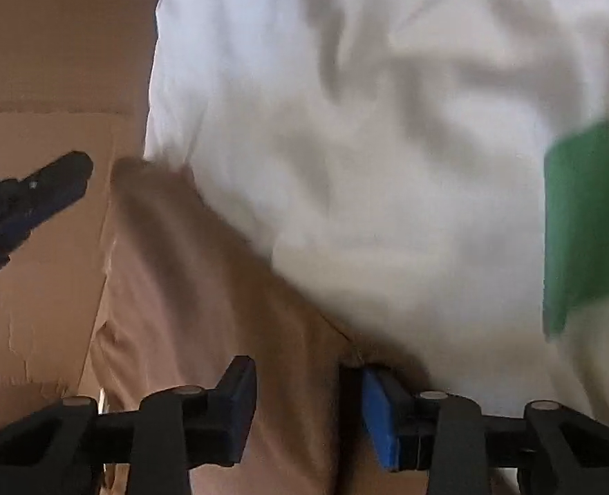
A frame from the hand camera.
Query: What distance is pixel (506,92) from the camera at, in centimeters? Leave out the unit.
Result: 11.5
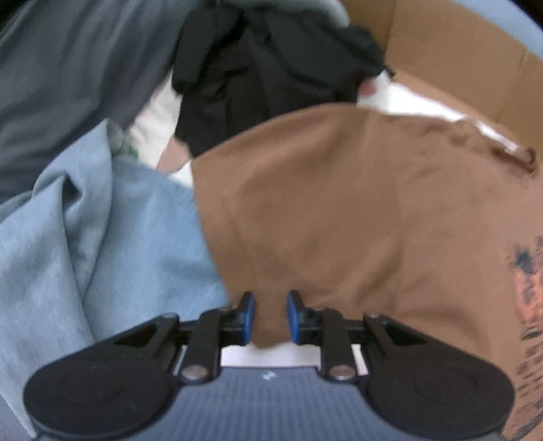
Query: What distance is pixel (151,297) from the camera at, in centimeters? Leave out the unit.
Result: 15.7
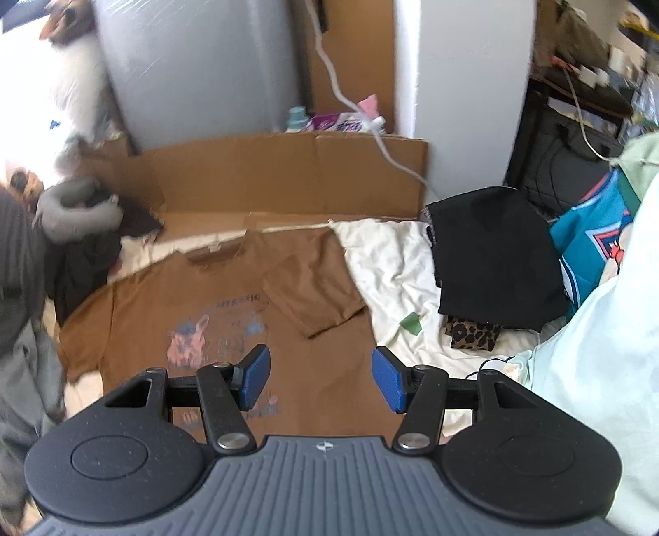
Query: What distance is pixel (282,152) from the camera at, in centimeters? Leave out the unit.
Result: 66.2
